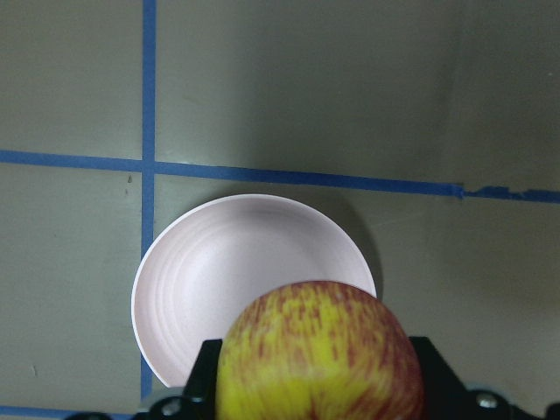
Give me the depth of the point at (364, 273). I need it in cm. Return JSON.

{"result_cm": 32.5}

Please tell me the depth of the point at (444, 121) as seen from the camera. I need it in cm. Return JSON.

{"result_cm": 32.3}

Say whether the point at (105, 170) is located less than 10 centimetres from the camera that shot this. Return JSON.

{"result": false}

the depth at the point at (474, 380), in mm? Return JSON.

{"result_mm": 374}

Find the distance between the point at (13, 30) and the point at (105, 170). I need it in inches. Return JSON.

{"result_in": 4.9}

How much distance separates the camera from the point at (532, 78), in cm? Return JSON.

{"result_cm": 31.6}

